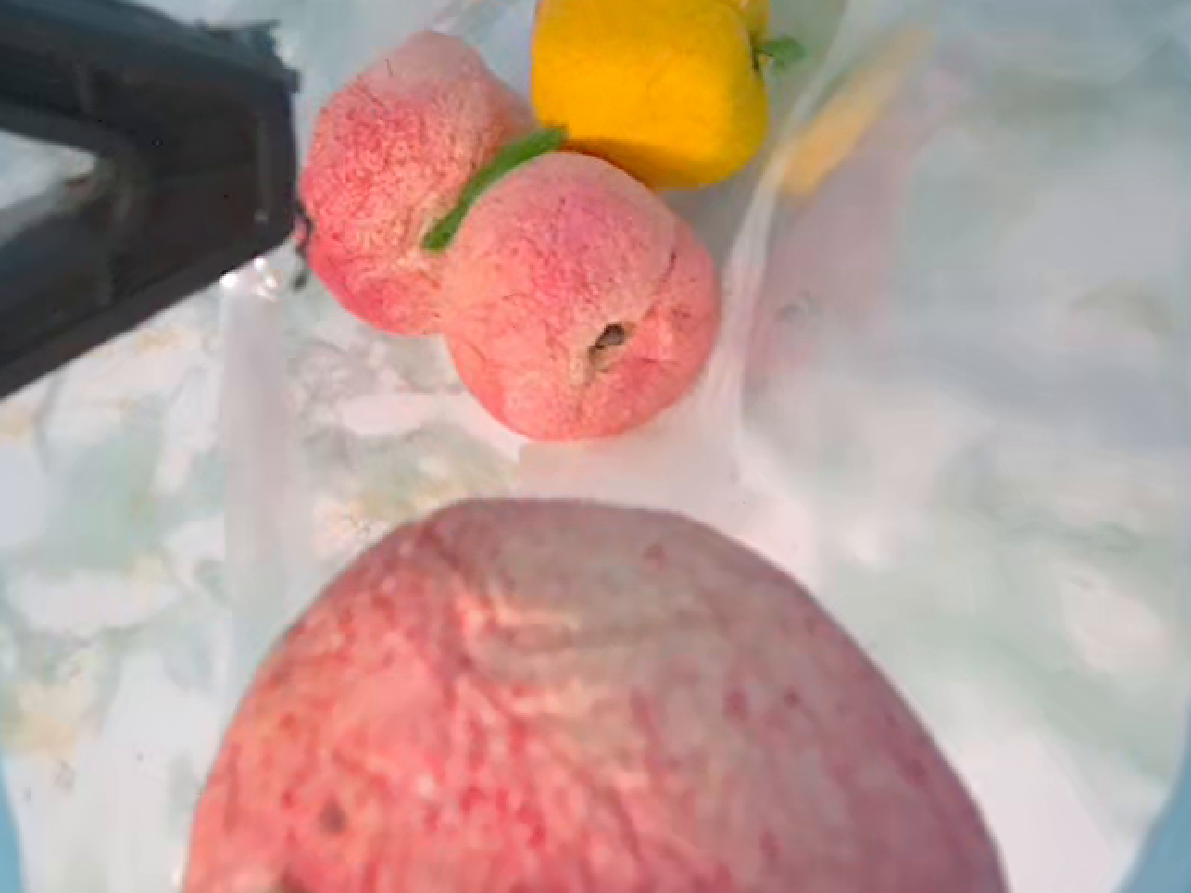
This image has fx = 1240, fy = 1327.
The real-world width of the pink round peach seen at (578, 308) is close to 6.5 cm.
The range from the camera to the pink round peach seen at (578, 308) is 27.8 cm.
